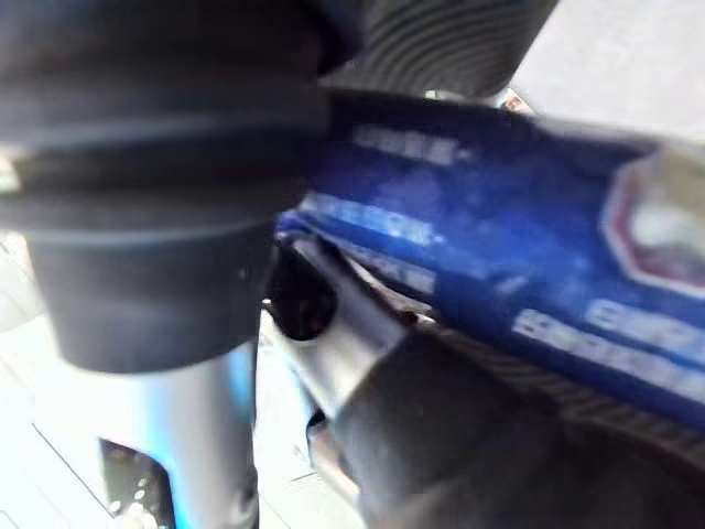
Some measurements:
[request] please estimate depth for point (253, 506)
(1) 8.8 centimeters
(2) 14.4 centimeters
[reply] 1
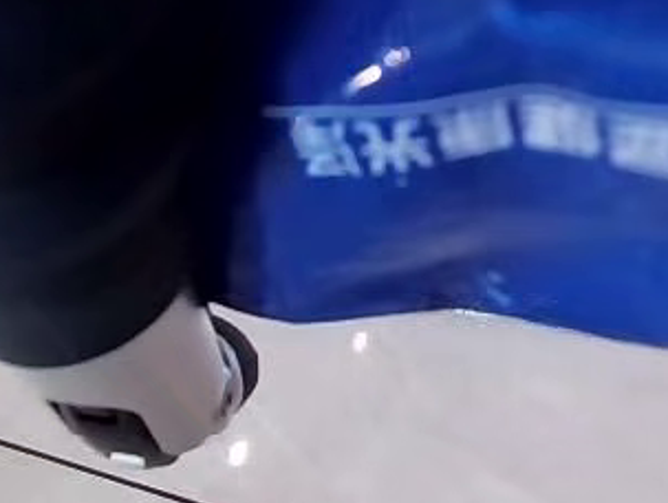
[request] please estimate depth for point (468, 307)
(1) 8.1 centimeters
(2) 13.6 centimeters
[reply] 1
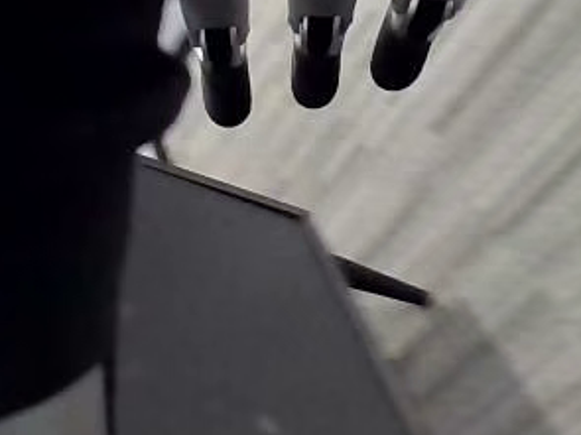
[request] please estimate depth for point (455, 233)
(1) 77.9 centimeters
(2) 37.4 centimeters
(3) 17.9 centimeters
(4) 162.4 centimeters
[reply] 1
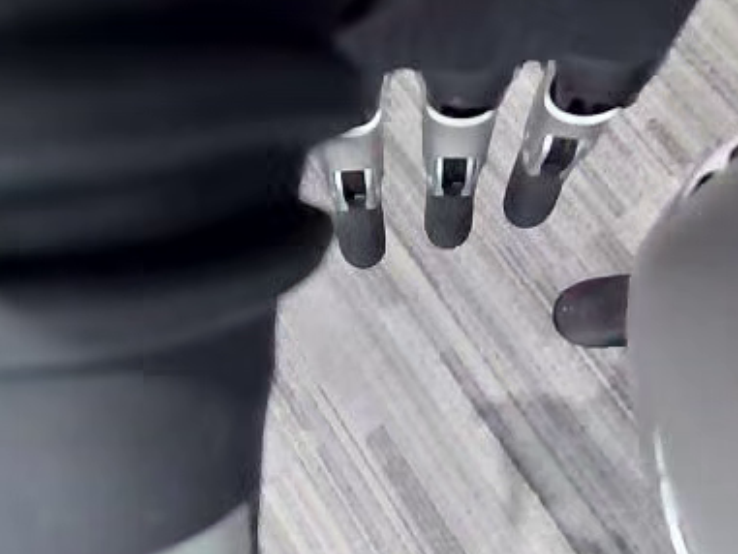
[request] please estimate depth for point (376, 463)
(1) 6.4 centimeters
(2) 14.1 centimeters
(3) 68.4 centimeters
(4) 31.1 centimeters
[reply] 3
